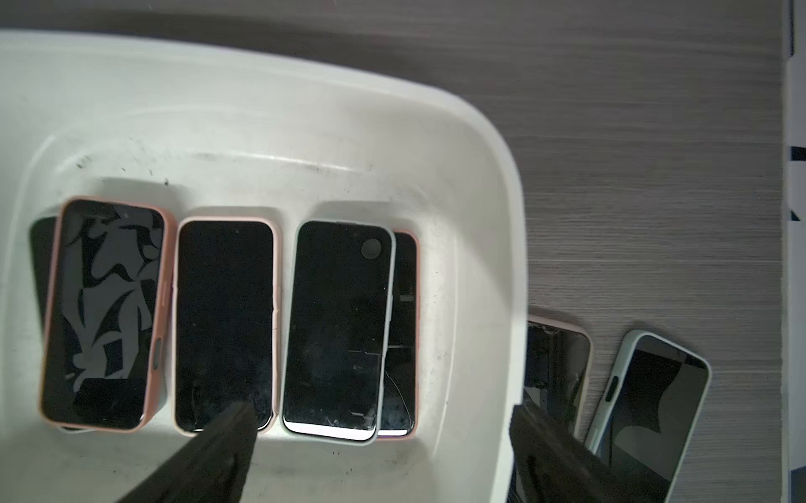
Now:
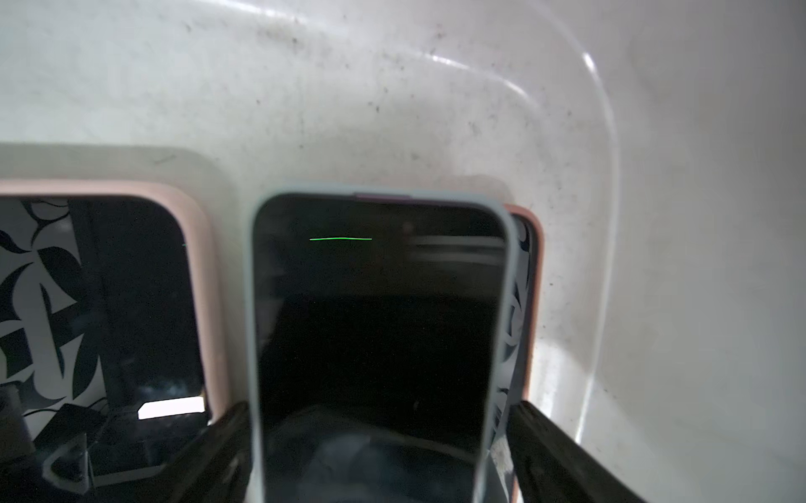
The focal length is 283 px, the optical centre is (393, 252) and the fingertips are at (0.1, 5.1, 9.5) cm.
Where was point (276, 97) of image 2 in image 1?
[309, 188]
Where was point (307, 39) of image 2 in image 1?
[322, 168]
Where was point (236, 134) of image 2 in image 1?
[294, 202]
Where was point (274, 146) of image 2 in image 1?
[307, 206]
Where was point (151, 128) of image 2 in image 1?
[266, 200]
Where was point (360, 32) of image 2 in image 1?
[341, 165]
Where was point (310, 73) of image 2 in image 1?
[322, 179]
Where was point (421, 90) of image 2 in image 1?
[365, 184]
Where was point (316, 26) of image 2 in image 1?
[325, 164]
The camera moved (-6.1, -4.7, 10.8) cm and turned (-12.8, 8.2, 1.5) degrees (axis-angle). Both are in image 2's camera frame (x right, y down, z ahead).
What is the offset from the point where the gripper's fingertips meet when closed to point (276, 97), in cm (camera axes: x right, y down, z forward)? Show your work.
Same point in image 1: (309, 188)
Lens distortion: small
With the camera's turn undone = (309, 188) rotated by (12.8, -8.2, -1.5) degrees = (250, 114)
Disparity in x = 250 - 276 = -26 px
Pixels from centre = 250 - 393 = -143 px
Depth = (focal length * move right - pixels from centre * move ahead) / disparity = (283 * (-6.1) - (-143) * 10.8) / (-26) = (-1726.3 - (-1544.4)) / (-26) = -181.9 / (-26) = 7.0 cm
Right of the camera: about -2.9 cm
Down from the camera: about -3.5 cm
From the fingertips = (right, down, depth) - fingertips = (-2.9, -3.5, 7.0) - (0.1, 5.1, 9.5) = (-3.0, -8.6, -2.5) cm
Between the fingers? no
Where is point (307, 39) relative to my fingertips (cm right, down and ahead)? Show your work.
Same point in image 1: (322, 168)
Lens distortion: small
With the camera's turn undone = (322, 168) rotated by (12.8, -8.2, -1.5) degrees = (263, 89)
Disparity in y = 89 - 39 = 50 px
Pixels from centre = 89 - 252 = -163 px
Depth = (focal length * move down - pixels from centre * move ahead) / disparity = (283 * (-4.7) - (-163) * 10.8) / 50 = (-1330.1 - (-1760.4)) / 50 = 430.3 / 50 = 8.6 cm
Right of the camera: about -2.6 cm
Down from the camera: about -6.1 cm
From the fingertips = (right, down, depth) - fingertips = (-2.6, -6.1, 8.6) - (0.1, 5.1, 9.5) = (-2.7, -11.2, -0.9) cm
Between the fingers? no
